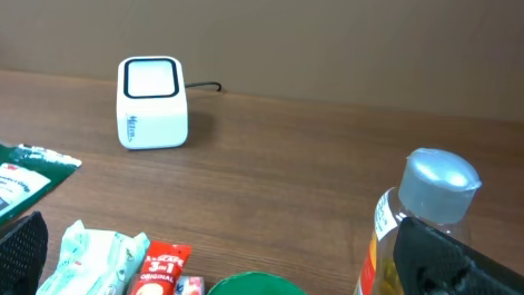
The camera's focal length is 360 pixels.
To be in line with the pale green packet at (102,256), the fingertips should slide 8.9 cm to the left.
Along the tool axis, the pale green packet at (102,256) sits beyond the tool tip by 12.4 cm.
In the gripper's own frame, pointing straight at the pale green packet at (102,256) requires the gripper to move down.
